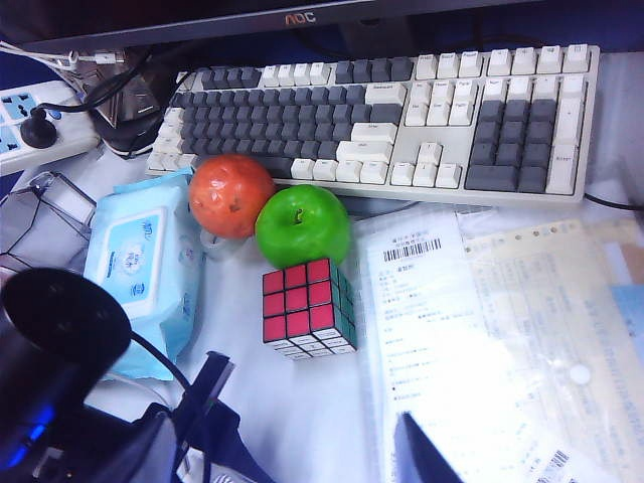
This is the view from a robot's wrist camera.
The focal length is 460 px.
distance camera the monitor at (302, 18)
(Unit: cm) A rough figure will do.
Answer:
It's roughly 30 cm from the lens.
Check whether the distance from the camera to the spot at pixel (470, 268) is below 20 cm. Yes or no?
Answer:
No
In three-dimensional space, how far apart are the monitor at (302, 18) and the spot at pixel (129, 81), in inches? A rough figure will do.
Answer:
Roughly 10 in.
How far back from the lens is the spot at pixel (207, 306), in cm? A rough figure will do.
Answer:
Somewhere near 44 cm.
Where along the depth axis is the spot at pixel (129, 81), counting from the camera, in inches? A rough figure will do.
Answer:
Roughly 19 in from the viewpoint.
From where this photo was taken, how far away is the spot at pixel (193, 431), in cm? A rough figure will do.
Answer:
Around 28 cm.
